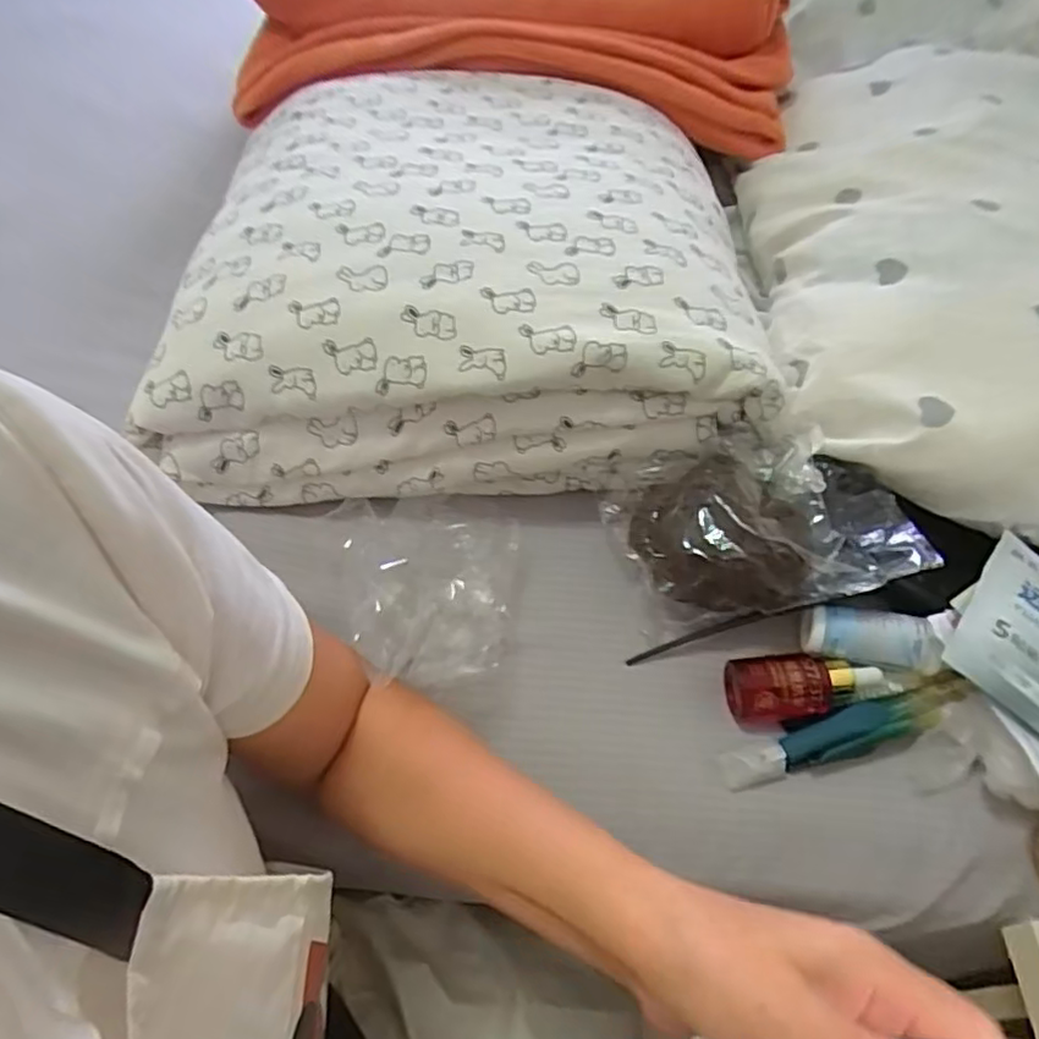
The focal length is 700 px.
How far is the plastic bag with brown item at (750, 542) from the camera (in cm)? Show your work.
Edges: (635, 657), (943, 564)
Real size ≈ 20.7 cm
Size in the image = √((943 − 635)² + (657 − 564)²) = 322 px
Depth = focal length × real size ÷ size in the image = 700 × 20.7 ÷ 322 = 45.0 cm
